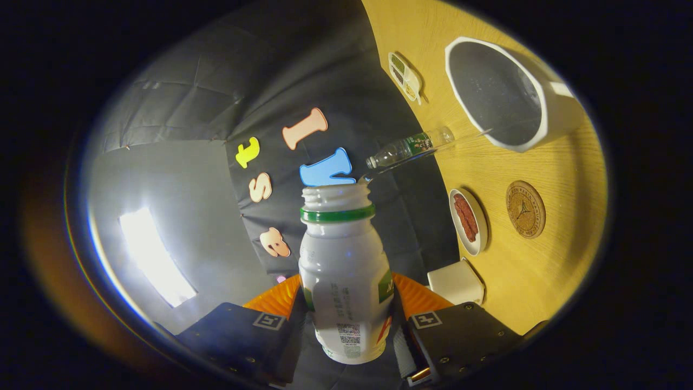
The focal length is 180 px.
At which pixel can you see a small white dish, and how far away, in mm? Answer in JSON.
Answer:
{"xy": [469, 221], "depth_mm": 328}

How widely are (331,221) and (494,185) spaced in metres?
0.267

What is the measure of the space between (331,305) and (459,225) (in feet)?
1.386

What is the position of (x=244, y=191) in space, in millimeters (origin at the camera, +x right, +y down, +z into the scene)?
(-767, -86, 1109)

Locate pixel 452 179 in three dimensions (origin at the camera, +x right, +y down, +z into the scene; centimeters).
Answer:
(28.4, -7.2, 44.1)

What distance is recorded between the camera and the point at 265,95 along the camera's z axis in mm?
810

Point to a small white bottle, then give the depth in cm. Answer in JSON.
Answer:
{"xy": [344, 270], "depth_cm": 8.2}

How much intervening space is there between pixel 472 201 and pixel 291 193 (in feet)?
2.914

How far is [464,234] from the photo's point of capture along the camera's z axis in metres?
0.379

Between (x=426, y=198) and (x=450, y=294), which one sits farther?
(x=426, y=198)

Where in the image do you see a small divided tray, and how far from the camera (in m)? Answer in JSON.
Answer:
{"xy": [405, 77], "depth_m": 0.333}

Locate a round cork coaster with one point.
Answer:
(525, 209)

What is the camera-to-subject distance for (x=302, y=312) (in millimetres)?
90

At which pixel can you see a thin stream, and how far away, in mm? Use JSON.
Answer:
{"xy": [433, 150], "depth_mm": 322}

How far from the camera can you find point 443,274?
43.6 centimetres

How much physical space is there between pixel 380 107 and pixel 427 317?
0.888 meters

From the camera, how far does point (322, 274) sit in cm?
8.3

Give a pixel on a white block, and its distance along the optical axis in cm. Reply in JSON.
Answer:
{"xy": [456, 283], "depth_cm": 36.7}

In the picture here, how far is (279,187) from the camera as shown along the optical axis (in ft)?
3.229

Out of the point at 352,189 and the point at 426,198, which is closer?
the point at 352,189

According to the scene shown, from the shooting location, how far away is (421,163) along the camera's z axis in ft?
2.303

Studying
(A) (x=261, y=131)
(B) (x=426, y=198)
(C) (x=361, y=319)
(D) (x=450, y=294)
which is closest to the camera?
(C) (x=361, y=319)

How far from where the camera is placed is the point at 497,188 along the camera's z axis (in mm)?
202
